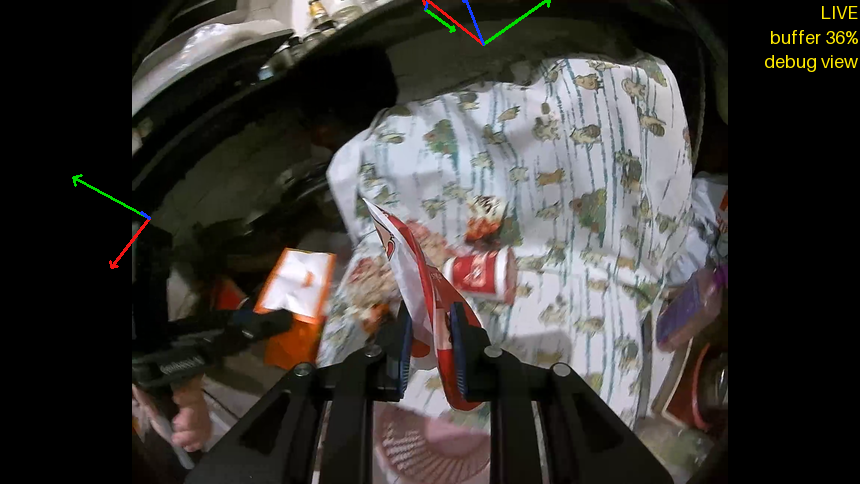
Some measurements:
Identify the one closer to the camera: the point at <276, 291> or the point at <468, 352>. point at <468, 352>
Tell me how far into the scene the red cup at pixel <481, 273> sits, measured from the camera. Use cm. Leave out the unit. 31.1
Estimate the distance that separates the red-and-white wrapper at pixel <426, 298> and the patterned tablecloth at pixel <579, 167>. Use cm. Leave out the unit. 27.7
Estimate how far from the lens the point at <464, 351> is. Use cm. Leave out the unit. 8.2
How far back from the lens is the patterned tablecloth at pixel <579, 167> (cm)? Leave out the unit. 24.2
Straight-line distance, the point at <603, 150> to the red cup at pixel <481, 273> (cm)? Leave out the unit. 24.9
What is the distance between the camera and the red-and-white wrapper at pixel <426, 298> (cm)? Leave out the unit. 10.4
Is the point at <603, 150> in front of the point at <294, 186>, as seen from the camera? yep
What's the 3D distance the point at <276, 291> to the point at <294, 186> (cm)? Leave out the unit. 52.0
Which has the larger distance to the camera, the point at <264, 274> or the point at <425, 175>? point at <264, 274>
